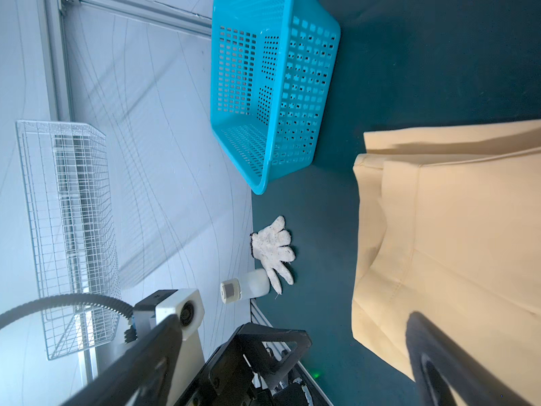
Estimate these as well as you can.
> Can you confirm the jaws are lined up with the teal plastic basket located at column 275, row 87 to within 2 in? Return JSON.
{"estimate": false}
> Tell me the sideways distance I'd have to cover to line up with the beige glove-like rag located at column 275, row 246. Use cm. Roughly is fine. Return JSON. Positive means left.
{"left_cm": 3}
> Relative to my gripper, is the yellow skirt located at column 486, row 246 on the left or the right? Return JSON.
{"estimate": "right"}
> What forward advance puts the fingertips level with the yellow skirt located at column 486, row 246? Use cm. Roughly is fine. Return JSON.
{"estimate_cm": 8}
